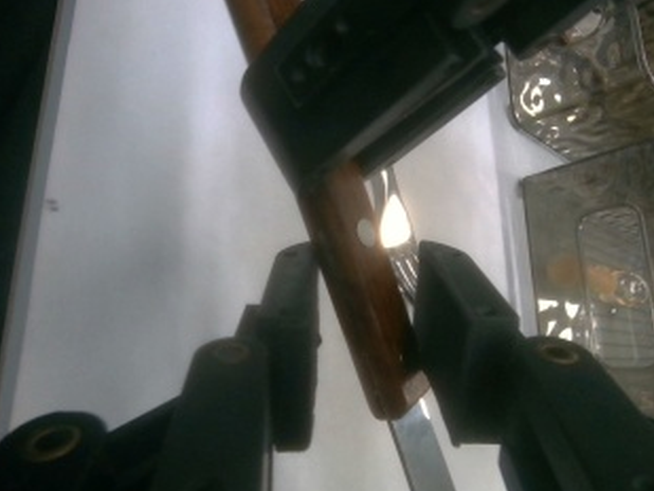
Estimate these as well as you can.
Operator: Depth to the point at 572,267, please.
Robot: Estimated at 25.0 centimeters.
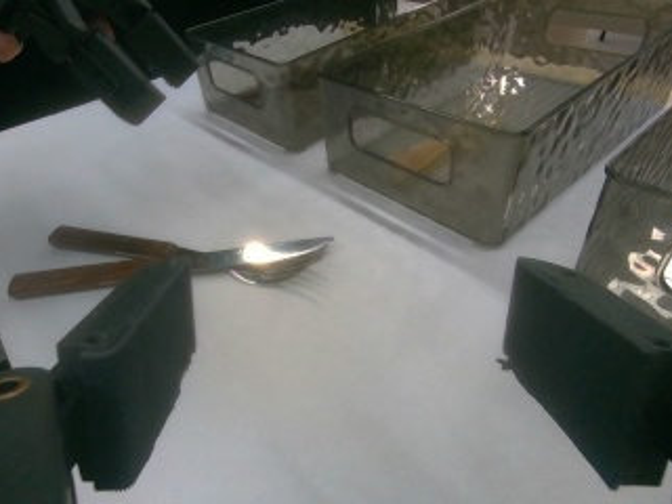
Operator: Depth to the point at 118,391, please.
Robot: Estimated at 6.4 centimeters.
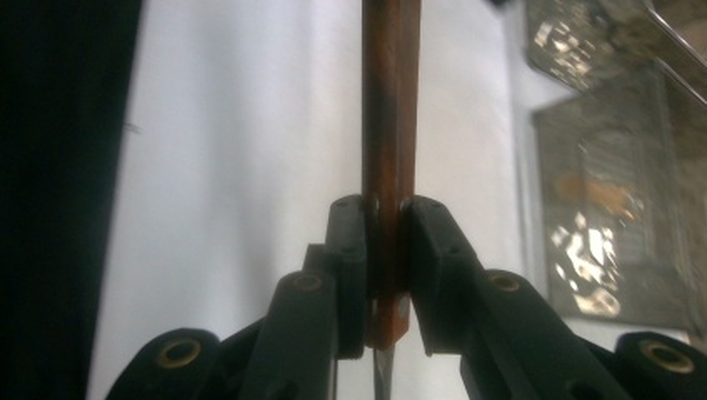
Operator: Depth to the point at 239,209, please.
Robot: Estimated at 13.7 centimeters.
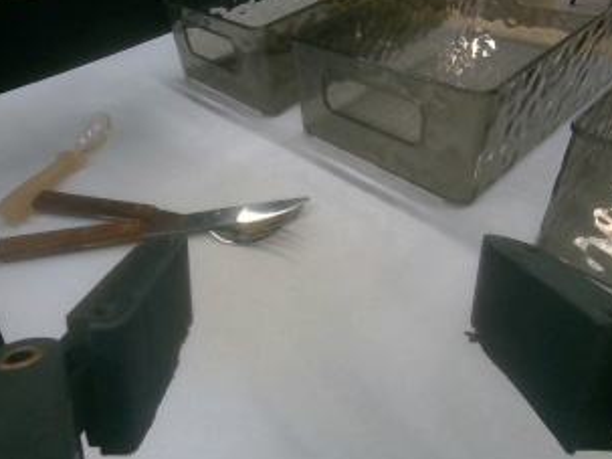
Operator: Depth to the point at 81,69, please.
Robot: Estimated at 50.1 centimeters.
